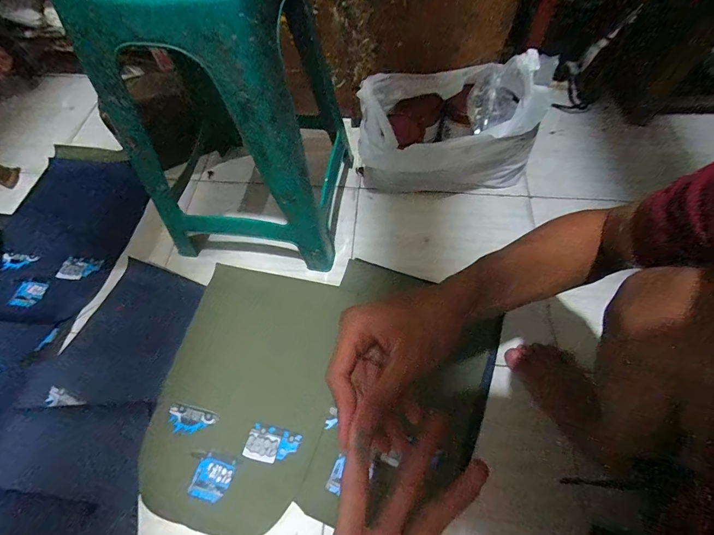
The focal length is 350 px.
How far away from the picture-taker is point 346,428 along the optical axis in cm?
24.6

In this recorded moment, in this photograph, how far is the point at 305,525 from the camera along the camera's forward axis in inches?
21.10

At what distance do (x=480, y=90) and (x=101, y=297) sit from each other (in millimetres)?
892

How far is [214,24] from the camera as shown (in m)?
0.37

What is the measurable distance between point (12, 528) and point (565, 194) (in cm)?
120.8

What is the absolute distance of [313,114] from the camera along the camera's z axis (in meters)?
0.81

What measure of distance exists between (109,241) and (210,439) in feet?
1.65

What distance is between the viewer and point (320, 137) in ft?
2.75

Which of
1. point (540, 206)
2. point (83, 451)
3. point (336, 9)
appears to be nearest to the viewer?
point (83, 451)

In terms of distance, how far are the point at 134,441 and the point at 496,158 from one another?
876 millimetres

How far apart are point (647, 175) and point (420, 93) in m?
0.61

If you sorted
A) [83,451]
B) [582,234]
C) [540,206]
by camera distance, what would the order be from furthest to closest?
[540,206] > [83,451] > [582,234]

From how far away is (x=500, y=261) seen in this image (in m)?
0.34

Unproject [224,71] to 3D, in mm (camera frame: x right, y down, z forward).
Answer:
(-154, -229, 405)

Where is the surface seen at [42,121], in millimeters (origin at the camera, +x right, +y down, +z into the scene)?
(-909, -423, 1006)

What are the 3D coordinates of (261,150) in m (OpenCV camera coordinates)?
(-0.136, -0.165, 0.492)

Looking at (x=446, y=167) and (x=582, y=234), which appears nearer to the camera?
(x=582, y=234)

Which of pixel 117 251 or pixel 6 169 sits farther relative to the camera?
pixel 6 169

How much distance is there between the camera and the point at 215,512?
21.10 inches

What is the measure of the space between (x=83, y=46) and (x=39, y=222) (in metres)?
0.61

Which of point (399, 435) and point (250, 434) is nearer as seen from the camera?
point (399, 435)

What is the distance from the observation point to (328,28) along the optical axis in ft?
2.49

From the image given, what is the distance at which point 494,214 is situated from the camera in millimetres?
783
